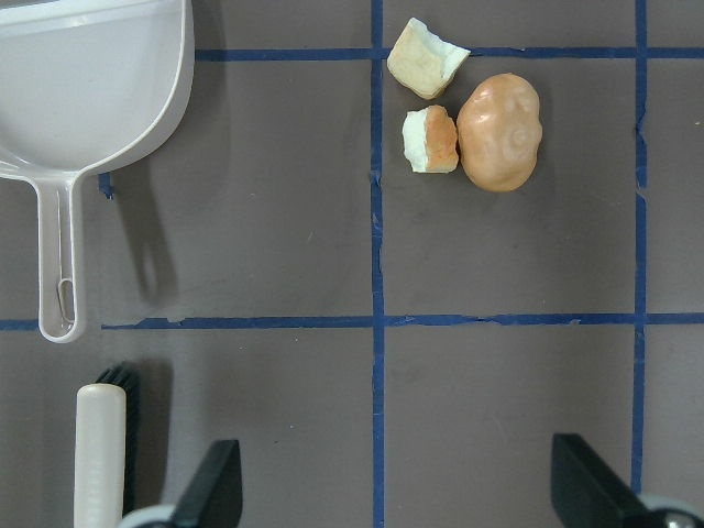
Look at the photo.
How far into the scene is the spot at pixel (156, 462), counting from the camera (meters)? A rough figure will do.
0.47 meters.
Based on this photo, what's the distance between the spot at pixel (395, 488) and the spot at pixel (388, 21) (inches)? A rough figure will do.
17 inches.
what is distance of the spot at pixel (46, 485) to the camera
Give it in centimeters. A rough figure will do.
47 centimeters.
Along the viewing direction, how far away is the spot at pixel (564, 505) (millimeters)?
136 millimeters.
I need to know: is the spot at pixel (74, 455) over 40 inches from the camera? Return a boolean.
False
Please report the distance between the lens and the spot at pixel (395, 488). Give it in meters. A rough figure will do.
0.47 meters.
